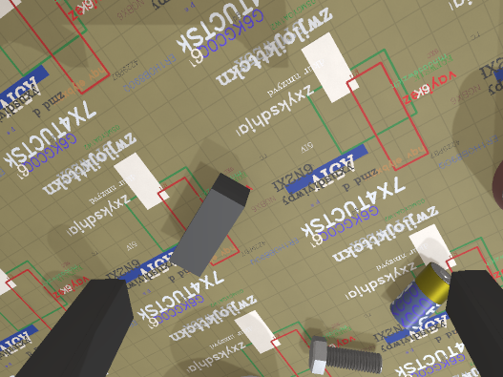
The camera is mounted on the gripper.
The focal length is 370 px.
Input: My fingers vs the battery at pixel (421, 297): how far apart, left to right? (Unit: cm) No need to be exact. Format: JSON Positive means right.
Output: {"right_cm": 10}
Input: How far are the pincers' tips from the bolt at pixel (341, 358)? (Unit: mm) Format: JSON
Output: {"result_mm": 236}
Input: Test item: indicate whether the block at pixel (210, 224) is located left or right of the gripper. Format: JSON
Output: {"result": "left"}
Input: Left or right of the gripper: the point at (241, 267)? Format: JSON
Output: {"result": "left"}
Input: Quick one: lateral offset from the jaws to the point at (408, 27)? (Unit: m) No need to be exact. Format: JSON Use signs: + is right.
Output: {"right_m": 0.08}
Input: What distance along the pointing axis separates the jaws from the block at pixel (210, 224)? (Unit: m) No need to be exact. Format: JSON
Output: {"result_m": 0.13}
